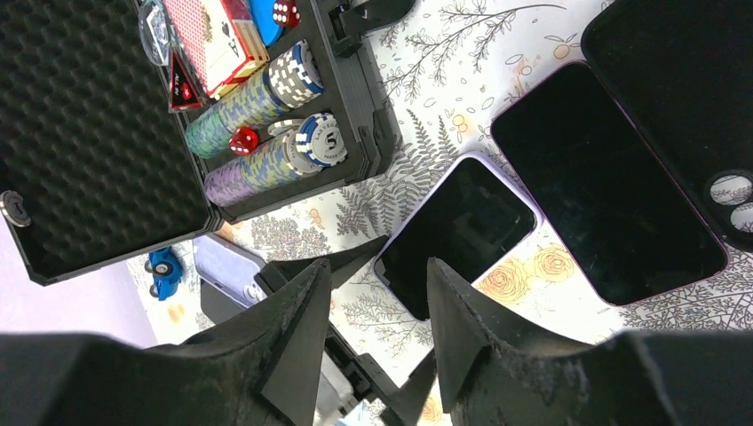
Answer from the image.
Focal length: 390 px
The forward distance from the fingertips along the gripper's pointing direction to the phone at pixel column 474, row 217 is 10 centimeters.
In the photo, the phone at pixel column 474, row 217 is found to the right of the gripper.
